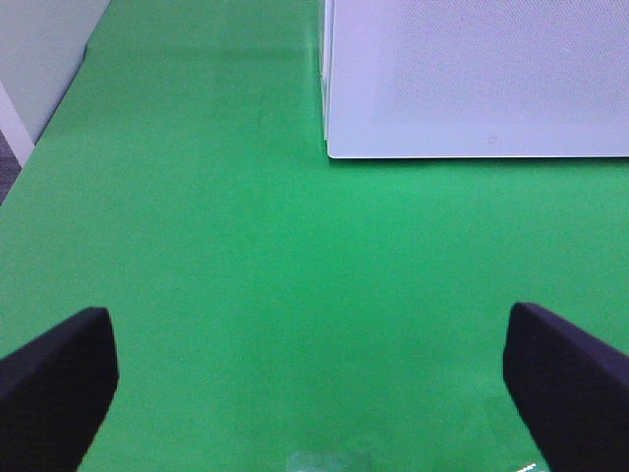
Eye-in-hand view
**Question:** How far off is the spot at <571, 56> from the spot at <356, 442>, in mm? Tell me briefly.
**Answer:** That's roughly 373 millimetres.

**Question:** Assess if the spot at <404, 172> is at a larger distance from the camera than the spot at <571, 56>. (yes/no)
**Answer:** yes

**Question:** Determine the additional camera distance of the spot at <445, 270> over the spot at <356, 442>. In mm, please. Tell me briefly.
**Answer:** It's 93 millimetres farther away.

